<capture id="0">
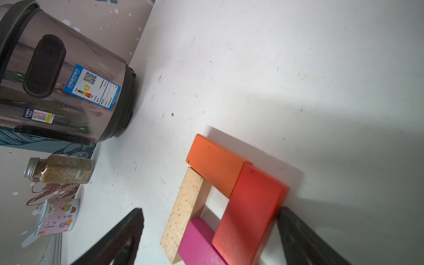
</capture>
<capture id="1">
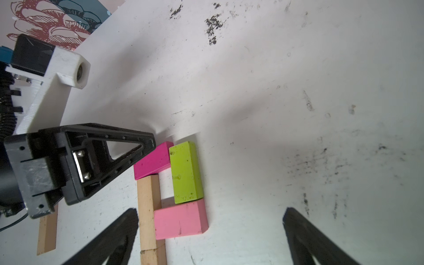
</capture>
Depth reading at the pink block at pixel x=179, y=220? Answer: The pink block at pixel x=179, y=220 appears at a camera distance of 15.9 centimeters.
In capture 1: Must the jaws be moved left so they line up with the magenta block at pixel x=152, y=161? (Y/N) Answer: Y.
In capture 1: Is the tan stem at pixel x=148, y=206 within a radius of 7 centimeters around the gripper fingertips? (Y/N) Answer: N.
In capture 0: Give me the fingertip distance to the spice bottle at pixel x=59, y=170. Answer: Distance from the fingertips to the spice bottle at pixel x=59, y=170: 43.7 centimeters.
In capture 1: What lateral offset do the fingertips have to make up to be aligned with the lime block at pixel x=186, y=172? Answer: To be in line with the lime block at pixel x=186, y=172, the fingertips should slide 2.9 centimeters left.
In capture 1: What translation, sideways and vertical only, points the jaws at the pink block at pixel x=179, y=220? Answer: Along its own axes, the gripper should go toward the pink block at pixel x=179, y=220 by 3.4 centimeters left and 6.2 centimeters down.
